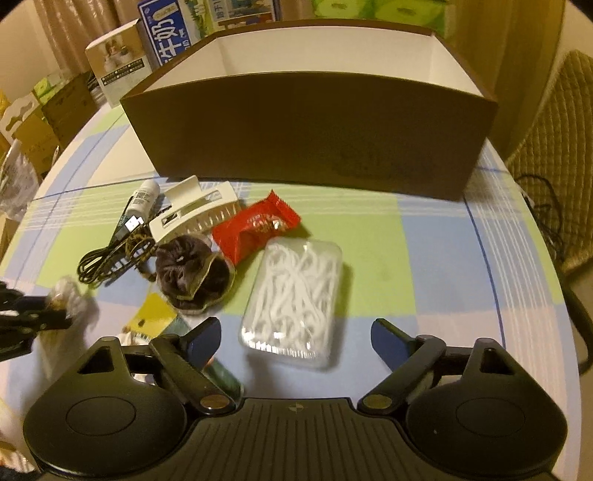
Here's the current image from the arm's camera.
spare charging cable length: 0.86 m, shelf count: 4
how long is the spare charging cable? The spare charging cable is 0.86 m long.
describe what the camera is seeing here A gripper is over a table with a checked cloth, facing a clear case of white items, a red packet, a cable and other small things in front of a big brown box.
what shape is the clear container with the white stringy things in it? It's a rectangle with rounded corners.
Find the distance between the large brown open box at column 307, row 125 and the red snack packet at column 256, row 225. 9.3 cm
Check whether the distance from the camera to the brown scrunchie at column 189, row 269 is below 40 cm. Yes
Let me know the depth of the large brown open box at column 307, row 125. 21.0 cm
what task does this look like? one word Sorting
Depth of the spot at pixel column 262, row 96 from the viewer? 19.2 cm
